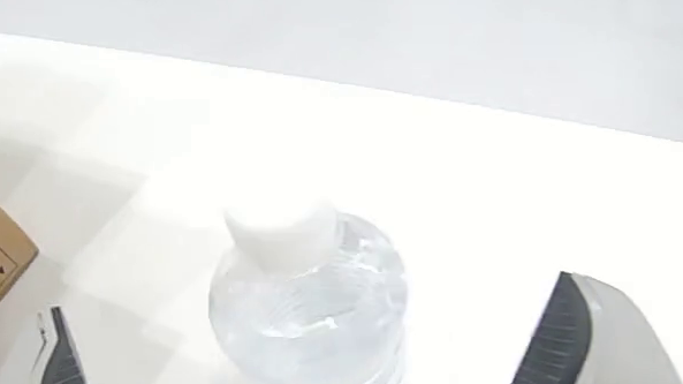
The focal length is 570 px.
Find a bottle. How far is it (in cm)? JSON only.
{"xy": [309, 294], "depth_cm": 16.9}
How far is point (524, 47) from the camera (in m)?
1.347
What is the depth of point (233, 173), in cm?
41.9
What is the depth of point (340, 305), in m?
0.171
